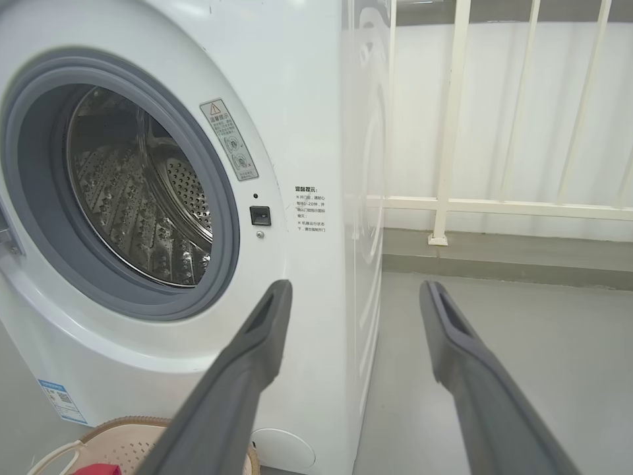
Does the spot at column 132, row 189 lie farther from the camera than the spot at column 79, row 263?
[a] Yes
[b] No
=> [a] Yes
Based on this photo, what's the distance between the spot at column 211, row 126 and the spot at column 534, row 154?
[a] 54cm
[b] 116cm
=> [b] 116cm
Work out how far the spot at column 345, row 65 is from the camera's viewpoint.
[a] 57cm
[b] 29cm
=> [b] 29cm
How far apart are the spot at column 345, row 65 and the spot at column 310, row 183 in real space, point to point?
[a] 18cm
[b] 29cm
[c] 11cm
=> [c] 11cm
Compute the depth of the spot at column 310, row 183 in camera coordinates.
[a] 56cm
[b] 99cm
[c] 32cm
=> [c] 32cm
